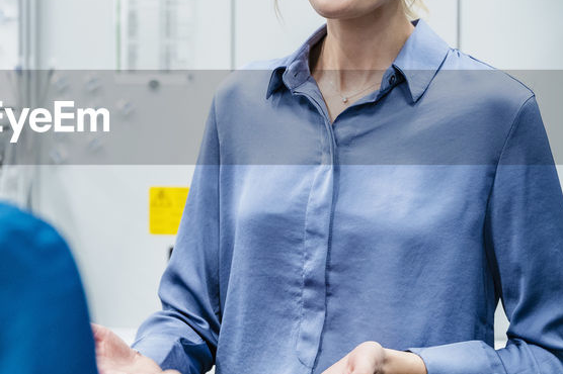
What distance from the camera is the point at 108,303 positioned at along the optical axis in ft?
8.31

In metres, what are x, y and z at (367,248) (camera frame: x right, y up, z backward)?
(0.11, -0.08, -1.27)

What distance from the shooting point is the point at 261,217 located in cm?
132

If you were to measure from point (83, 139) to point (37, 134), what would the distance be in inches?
5.0

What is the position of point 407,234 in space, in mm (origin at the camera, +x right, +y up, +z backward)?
(163, -60, -1258)

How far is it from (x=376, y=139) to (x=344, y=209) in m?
0.11

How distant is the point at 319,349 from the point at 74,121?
4.50 ft

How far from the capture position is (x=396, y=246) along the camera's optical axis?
4.14 ft

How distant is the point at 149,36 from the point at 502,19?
3.02 ft

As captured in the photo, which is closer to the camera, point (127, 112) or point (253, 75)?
point (253, 75)

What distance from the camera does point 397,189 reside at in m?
1.29

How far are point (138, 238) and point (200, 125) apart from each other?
354 millimetres

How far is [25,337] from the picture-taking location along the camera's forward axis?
44cm

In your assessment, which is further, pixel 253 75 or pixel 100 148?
pixel 100 148

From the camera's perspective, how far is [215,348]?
1.39 metres

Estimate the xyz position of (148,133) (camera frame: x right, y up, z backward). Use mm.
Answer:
(-360, 143, -2466)

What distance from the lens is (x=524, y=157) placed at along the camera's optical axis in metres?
1.27

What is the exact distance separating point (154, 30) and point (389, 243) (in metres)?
1.35

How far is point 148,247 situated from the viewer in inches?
98.9

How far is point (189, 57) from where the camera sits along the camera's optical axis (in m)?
2.45
